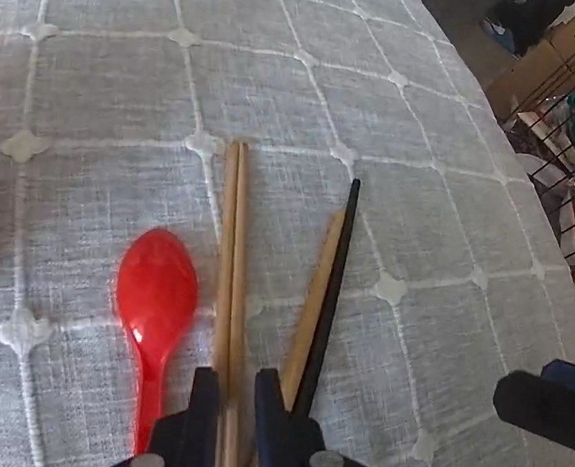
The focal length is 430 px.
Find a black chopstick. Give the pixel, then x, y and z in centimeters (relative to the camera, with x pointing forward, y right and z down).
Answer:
[337,270], at (16.9, 2.0, 1.4)

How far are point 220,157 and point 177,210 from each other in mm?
32

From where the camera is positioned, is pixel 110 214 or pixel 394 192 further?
pixel 394 192

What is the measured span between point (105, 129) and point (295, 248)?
0.290 feet

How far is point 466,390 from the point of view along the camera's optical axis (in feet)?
0.58

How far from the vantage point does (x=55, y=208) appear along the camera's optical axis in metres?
0.13

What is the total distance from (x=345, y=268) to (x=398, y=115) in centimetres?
12.1

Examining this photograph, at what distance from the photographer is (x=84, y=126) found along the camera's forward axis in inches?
5.84

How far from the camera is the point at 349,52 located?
255 millimetres

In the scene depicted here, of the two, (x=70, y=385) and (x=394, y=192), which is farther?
(x=394, y=192)

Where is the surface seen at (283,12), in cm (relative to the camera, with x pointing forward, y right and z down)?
(24.5, 0.1, -14.1)

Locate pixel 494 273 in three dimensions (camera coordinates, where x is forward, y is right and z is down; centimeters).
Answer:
(22.5, 12.1, 2.0)

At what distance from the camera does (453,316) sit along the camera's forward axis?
19.4 centimetres

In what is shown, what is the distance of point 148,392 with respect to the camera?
0.12m

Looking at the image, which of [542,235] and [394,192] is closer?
[394,192]

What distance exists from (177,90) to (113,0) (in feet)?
0.24

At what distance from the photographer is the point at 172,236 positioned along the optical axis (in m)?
0.14

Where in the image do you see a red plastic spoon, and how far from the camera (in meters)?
(154,311), 0.124 meters

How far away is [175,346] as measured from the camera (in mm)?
125
